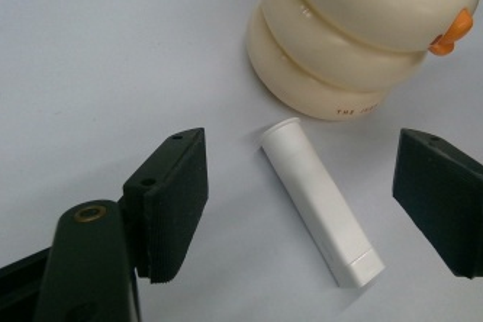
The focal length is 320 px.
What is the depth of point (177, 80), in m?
0.181
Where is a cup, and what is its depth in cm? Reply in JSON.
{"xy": [358, 39], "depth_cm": 14.2}
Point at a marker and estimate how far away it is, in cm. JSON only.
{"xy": [321, 203], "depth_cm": 15.3}
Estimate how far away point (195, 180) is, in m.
0.094
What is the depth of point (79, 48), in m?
0.168
